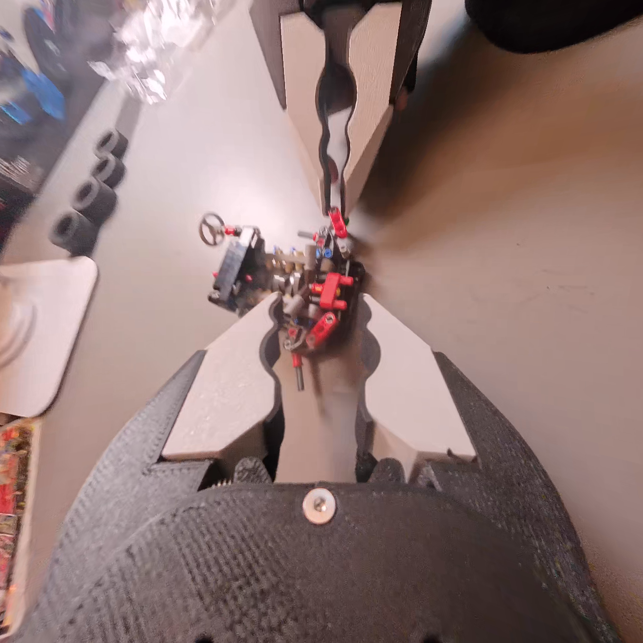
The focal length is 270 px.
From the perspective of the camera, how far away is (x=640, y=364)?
5.19 inches

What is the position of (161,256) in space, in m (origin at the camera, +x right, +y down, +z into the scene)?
(-0.158, -0.064, 0.266)

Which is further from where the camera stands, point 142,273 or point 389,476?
point 142,273

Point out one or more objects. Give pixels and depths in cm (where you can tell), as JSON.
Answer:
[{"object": "lego assembly", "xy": [288, 275], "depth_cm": 17.7}, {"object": "grey table", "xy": [504, 278], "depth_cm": 16.2}, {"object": "crumpled clear bag", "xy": [153, 66]}]

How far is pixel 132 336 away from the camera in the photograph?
248 millimetres

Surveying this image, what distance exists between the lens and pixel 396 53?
0.141 metres

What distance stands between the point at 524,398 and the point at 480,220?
4.42 inches

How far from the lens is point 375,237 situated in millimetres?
198

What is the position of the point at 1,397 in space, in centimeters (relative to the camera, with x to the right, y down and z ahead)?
(-32.6, 7.8, 27.5)

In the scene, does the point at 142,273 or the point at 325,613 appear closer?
the point at 325,613

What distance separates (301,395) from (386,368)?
0.107 meters

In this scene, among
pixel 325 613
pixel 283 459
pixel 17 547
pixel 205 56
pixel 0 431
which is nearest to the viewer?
pixel 325 613

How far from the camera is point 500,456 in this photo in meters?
0.062

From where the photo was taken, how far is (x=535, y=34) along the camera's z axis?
0.626 ft

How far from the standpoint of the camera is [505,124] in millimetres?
189

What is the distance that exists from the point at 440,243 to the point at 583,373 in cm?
10.5

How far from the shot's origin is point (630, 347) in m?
0.135

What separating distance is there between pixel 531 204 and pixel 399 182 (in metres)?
0.087
